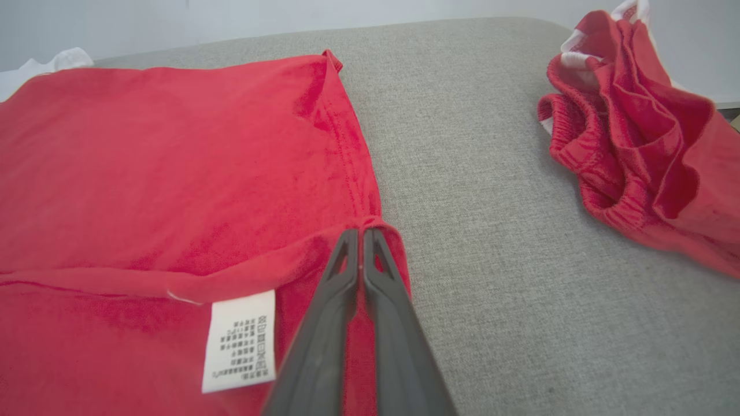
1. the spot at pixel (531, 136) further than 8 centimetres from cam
yes
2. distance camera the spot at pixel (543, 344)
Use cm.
The camera is 12.4 centimetres from the spot at pixel (543, 344).
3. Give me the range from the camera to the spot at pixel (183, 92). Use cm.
20.5 centimetres, roughly.
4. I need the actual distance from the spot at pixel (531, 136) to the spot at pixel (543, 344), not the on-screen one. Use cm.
Somewhere around 13.5 centimetres.
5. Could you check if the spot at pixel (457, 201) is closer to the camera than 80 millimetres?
no
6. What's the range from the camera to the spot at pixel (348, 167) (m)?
The spot at pixel (348, 167) sits about 0.164 metres away.
